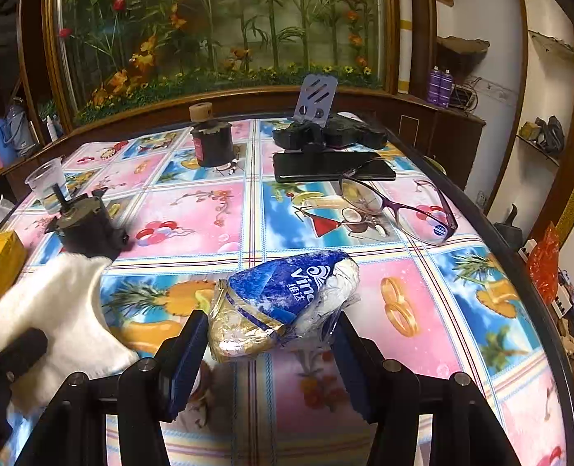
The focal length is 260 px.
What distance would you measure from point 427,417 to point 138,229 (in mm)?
307

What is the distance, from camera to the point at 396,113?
1168mm

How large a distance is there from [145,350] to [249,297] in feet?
0.323

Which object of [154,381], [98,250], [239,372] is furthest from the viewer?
[98,250]

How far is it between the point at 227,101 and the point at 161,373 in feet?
4.068

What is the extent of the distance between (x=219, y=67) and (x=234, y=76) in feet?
0.311

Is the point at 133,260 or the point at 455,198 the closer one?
the point at 133,260

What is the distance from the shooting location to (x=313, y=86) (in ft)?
1.081

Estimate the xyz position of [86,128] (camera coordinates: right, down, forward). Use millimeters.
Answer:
(-1083, -608, 987)

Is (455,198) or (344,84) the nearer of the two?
(455,198)

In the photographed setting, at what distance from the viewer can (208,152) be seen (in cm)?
33.9

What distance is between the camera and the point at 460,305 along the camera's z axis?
0.547 feet

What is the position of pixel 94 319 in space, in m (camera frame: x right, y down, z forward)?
(-0.126, 0.055, 0.124)

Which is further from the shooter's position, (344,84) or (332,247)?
(344,84)

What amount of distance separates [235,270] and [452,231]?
0.200 m

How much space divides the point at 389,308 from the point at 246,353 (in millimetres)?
119

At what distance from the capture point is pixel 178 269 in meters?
0.202

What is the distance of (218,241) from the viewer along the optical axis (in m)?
0.228

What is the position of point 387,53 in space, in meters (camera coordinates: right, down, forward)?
(0.543, -0.949, 1.013)

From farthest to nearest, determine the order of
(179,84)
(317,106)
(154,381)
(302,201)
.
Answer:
(179,84) > (317,106) > (302,201) > (154,381)

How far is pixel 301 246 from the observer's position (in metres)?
0.223

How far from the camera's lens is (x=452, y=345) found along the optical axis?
5.60 inches

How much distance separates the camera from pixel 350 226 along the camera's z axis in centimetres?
24.6
